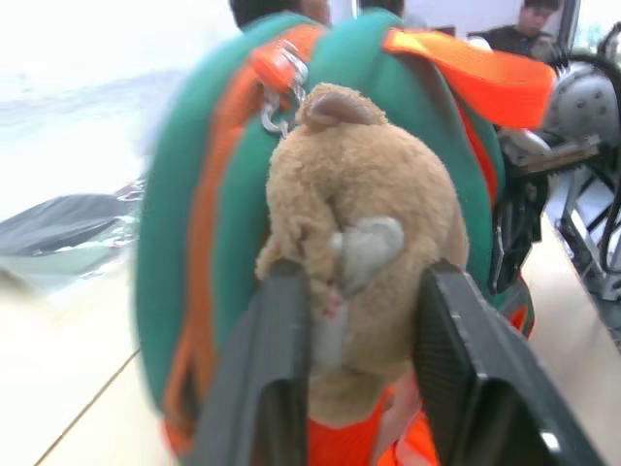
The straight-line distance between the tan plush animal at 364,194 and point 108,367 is 360 millimeters.
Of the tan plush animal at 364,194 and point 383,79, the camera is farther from point 383,79.
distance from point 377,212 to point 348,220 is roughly 7 millimeters
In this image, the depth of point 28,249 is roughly 532 millimeters.
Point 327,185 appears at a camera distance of 88 millimeters.
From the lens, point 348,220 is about 87 millimeters away.
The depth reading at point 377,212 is 85 millimeters.
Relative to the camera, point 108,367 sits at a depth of 353 millimeters.
